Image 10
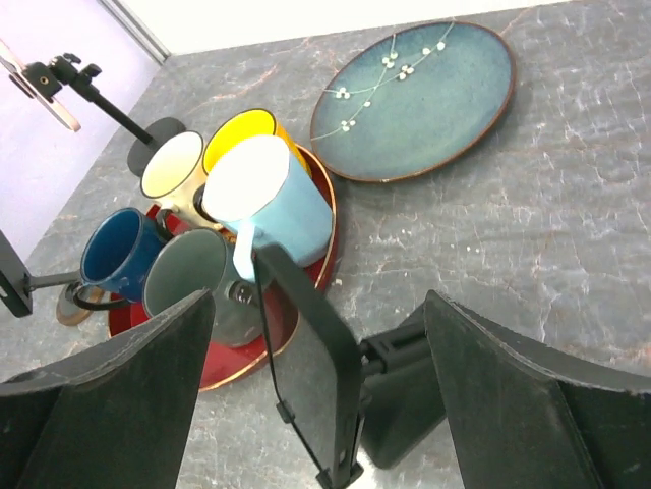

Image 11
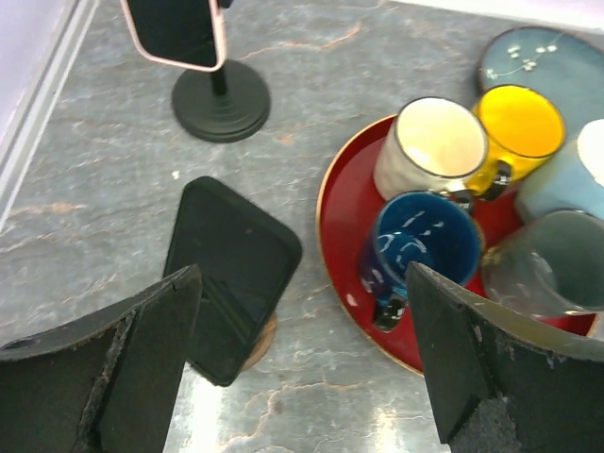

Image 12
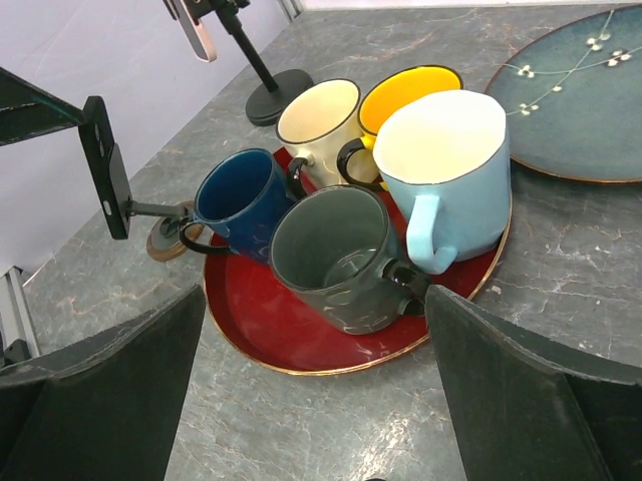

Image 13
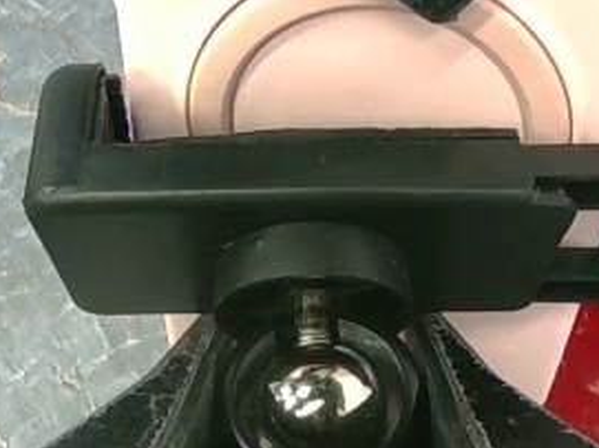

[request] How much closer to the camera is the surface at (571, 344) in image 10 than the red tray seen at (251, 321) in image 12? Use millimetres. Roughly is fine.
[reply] 110 mm
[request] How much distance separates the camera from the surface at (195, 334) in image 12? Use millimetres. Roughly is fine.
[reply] About 140 mm
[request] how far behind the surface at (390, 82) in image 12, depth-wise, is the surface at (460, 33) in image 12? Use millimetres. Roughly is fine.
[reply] About 147 mm
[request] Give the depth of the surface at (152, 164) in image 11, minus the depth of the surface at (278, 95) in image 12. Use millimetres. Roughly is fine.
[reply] -176 mm
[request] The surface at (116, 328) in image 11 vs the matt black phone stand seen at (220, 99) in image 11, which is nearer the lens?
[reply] The surface at (116, 328) in image 11
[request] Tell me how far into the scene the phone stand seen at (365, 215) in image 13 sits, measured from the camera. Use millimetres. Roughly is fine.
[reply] About 111 mm
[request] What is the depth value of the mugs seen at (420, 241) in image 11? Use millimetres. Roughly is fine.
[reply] About 360 mm
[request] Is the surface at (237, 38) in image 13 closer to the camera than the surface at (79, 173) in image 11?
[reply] Yes
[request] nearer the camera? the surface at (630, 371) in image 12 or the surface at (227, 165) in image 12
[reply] The surface at (630, 371) in image 12
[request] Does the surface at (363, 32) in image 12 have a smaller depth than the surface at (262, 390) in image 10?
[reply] No
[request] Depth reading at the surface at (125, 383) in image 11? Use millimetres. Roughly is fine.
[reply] About 89 mm
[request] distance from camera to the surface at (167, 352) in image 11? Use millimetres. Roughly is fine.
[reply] About 115 mm
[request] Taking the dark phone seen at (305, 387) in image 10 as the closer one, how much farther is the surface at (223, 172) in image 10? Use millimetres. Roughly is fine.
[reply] About 133 mm
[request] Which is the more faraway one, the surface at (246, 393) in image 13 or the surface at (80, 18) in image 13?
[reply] The surface at (80, 18) in image 13
